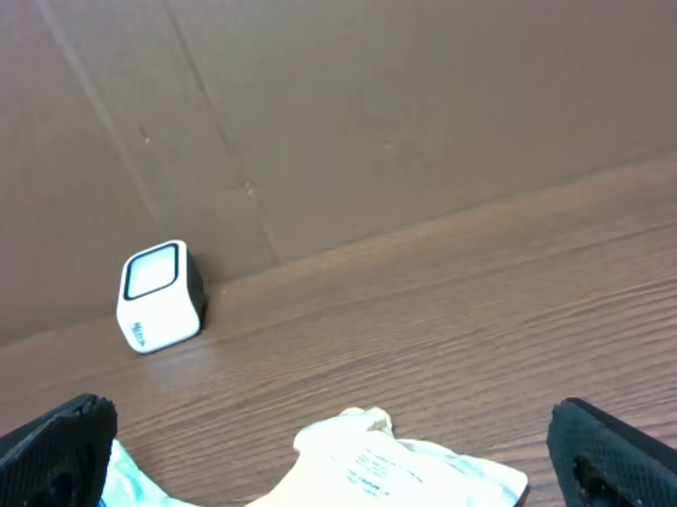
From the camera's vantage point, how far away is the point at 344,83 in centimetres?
55.5

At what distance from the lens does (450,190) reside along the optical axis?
607 millimetres

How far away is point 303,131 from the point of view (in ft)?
1.91

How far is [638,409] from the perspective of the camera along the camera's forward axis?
0.28m

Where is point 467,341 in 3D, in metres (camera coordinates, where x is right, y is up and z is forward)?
(0.108, -0.074, 0.384)

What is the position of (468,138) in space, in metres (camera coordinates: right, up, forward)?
(0.164, 0.145, 0.577)

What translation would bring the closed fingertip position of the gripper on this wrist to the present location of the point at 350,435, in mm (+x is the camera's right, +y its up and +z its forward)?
(9, -84, 201)

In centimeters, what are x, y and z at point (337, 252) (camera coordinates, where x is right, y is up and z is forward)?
(-0.1, 0.1, 63.0)

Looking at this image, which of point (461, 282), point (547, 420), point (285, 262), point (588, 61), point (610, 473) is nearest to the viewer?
point (610, 473)

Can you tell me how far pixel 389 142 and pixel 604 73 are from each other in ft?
0.86

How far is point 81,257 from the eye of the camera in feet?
2.23

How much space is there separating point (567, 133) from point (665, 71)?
12.2cm

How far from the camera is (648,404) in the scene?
0.28 m

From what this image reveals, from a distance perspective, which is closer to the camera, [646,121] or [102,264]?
[646,121]

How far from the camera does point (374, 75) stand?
1.799ft

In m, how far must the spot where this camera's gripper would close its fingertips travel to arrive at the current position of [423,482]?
0.19

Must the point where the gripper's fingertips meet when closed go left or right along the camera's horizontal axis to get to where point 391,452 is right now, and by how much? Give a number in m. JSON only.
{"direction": "right", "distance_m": 0.033}

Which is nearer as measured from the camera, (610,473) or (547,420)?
(610,473)

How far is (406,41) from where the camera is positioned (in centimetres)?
53.2

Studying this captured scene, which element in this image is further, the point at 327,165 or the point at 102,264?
the point at 102,264

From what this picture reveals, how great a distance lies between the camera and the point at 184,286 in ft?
1.76

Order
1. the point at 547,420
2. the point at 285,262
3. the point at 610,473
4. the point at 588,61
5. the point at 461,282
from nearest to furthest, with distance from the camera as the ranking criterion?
1. the point at 610,473
2. the point at 547,420
3. the point at 461,282
4. the point at 588,61
5. the point at 285,262

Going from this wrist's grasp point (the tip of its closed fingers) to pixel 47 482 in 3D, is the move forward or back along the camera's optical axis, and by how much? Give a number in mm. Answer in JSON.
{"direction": "back", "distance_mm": 20}

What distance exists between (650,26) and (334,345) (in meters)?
0.50

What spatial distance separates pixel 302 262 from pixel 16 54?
0.44m

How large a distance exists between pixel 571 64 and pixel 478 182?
0.17 meters

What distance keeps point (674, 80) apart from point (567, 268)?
30.6 centimetres
